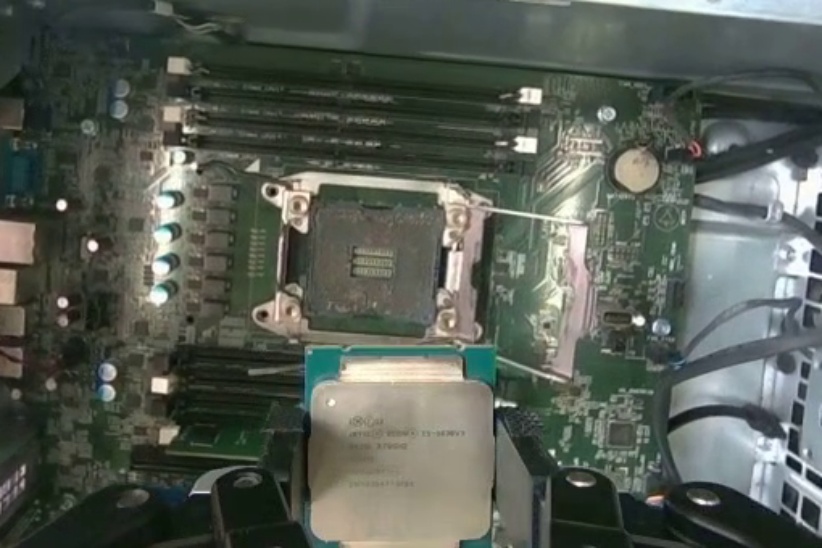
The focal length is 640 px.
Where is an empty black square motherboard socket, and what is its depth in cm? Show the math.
Position in the image: (368, 263)
Edge pixels: (258, 254), (480, 264)
Size in the image = √((480 − 258)² + (264 − 254)²) = 222 px
Actual size ≈ 9.9 cm
Depth = focal length × actual size ÷ size in the image = 640 × 9.9 ÷ 222 = 28.5 cm
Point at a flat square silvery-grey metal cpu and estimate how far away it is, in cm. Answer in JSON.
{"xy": [397, 453], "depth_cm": 14.3}
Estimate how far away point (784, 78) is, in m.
0.268
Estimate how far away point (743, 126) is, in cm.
30.6
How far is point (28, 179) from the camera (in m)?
0.277
